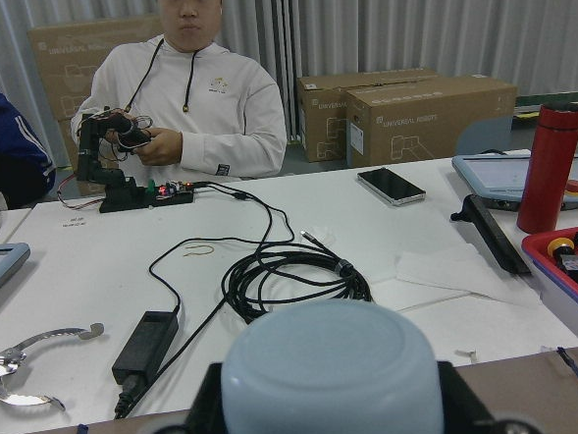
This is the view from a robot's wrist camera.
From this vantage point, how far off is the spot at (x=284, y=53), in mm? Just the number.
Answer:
3042
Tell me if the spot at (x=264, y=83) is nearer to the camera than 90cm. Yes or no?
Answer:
no
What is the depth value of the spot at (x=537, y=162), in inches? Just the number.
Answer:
29.4
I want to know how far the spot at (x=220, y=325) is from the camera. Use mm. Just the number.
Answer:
646
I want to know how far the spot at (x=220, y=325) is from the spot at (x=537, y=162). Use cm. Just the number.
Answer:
57.1
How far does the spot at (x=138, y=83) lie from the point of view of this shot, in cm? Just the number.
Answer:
126.4
